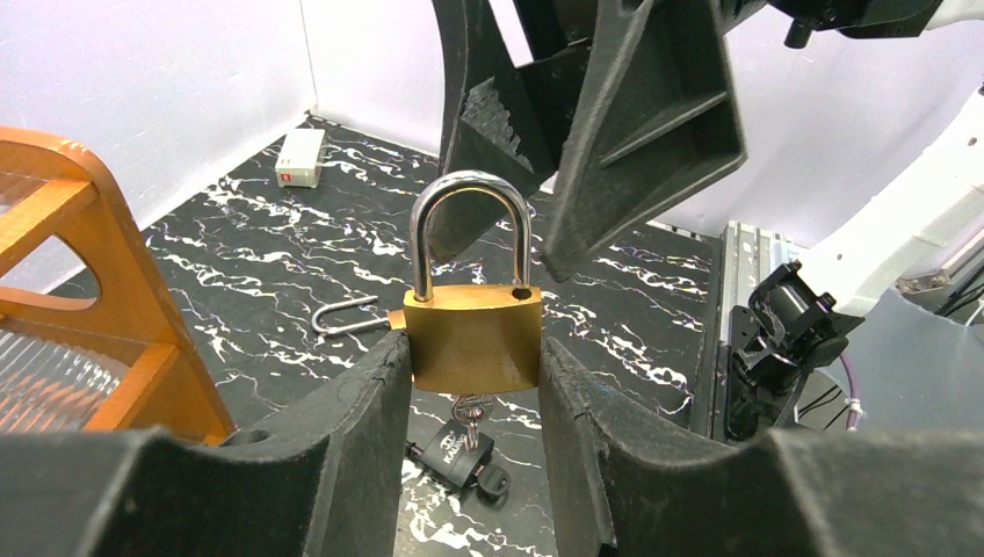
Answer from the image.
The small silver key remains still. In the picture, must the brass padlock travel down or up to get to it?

Down.

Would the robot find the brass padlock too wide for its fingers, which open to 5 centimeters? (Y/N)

N.

